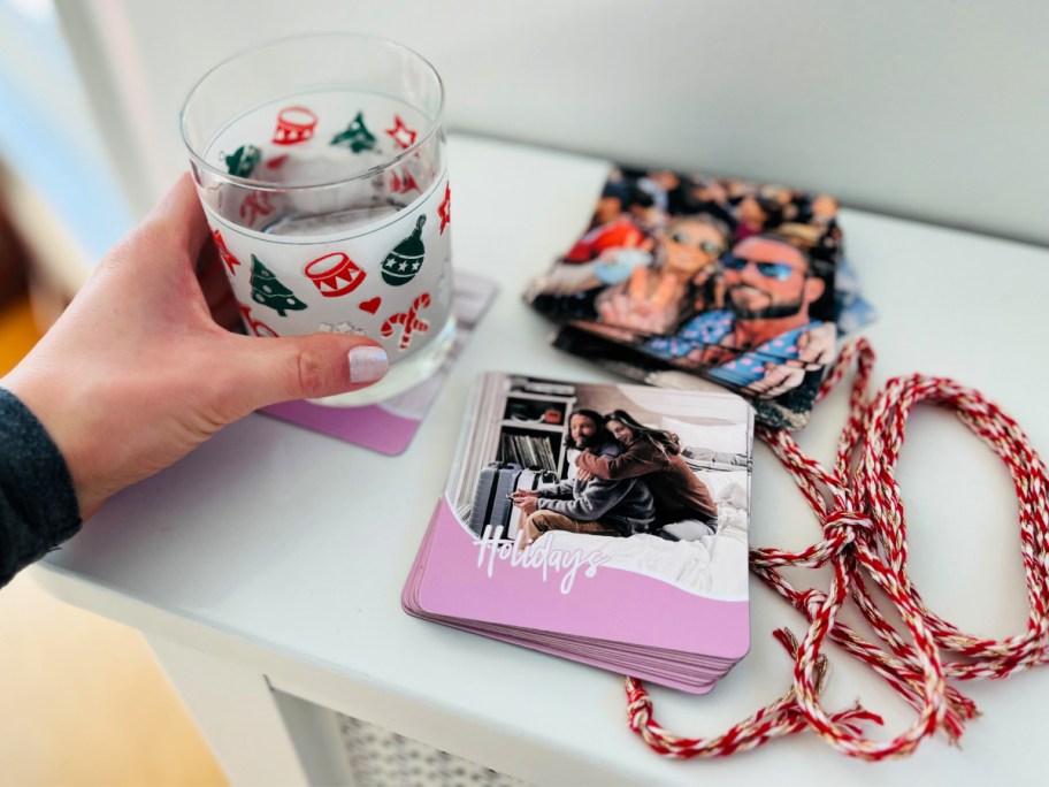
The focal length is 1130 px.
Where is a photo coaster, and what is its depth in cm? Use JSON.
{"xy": [598, 528], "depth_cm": 31.3}
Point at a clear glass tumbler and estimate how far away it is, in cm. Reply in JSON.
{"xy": [330, 196], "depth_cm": 35.8}
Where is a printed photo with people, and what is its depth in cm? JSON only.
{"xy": [707, 281], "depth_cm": 37.8}
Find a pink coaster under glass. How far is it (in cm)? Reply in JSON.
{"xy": [402, 407], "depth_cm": 35.5}
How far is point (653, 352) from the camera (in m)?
0.356
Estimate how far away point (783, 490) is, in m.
0.331
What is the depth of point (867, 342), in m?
0.361
